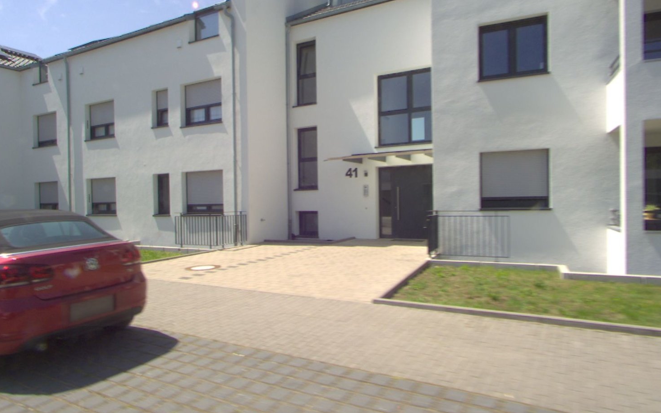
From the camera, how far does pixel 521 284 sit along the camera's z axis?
7568 millimetres

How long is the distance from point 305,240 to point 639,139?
9774 millimetres

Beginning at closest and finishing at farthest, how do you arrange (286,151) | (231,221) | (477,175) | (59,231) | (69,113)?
(59,231), (477,175), (231,221), (286,151), (69,113)

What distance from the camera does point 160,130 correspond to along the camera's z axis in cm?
1509

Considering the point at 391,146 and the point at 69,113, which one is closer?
the point at 391,146

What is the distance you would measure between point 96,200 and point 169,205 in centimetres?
398

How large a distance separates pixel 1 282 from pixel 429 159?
11.6 m

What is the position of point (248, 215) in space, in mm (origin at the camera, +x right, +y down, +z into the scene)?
(-2554, 271, 13501)

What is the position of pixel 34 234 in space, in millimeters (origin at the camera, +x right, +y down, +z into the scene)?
(-2948, 266, 4198)

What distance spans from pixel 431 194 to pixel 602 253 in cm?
399

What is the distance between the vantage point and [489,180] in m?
10.7

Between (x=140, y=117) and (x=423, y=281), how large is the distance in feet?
40.4

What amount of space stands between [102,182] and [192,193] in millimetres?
4844

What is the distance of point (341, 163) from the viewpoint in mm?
14782

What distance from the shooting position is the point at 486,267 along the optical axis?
9.17 m

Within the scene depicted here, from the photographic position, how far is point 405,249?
38.5ft

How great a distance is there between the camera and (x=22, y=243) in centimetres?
396

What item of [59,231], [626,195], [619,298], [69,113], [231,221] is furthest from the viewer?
[69,113]

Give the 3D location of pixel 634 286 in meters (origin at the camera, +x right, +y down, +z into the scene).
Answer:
(4.76, 1.21, 7.38)

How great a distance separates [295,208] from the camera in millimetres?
15583

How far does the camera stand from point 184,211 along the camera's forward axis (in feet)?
48.4

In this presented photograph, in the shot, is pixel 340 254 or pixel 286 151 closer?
pixel 340 254

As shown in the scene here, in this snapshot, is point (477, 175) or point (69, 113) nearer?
point (477, 175)
